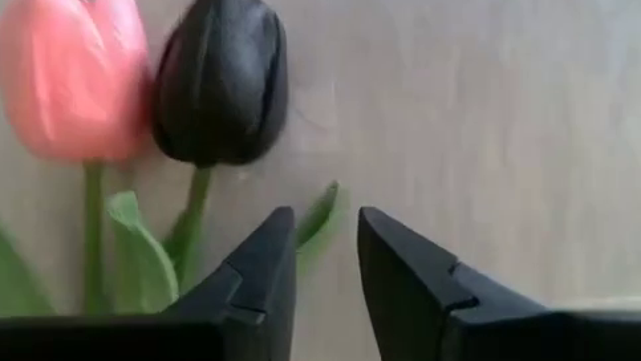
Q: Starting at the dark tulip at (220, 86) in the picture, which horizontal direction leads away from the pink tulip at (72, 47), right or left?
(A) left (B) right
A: B
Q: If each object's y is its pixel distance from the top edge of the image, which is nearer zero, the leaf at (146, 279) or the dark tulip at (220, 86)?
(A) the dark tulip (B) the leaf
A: A
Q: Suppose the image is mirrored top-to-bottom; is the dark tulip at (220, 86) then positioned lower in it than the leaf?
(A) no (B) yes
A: B
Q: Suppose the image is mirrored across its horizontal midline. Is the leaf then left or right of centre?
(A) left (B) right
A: A
